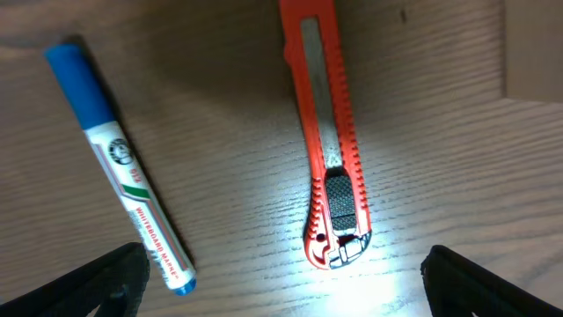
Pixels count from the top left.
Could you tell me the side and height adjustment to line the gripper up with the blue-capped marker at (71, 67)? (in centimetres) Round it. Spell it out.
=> Left: ten centimetres; up: five centimetres
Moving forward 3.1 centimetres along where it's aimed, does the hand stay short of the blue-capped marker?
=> Yes
